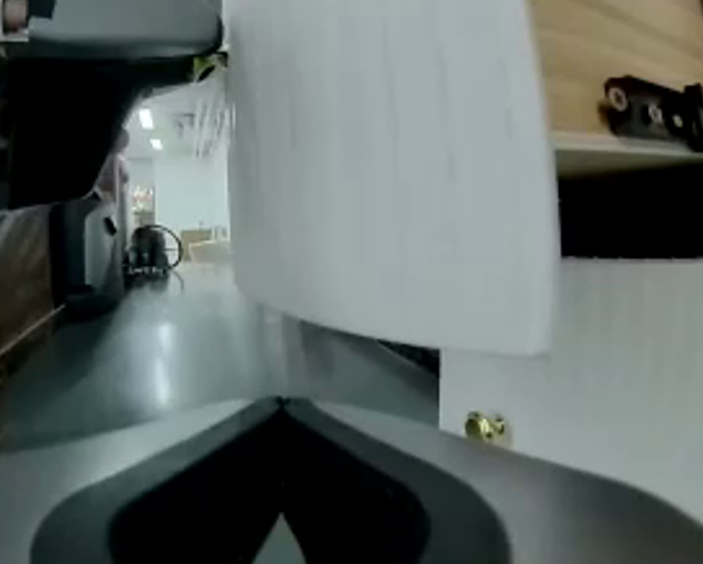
In this image, which is closer: the spot at (233, 358) or the spot at (613, 301)?

the spot at (613, 301)

In this image, which is closer: the spot at (365, 234) or the spot at (295, 358)?

the spot at (365, 234)

In this image, which is closer: the spot at (164, 311) or the spot at (267, 11)?

the spot at (267, 11)

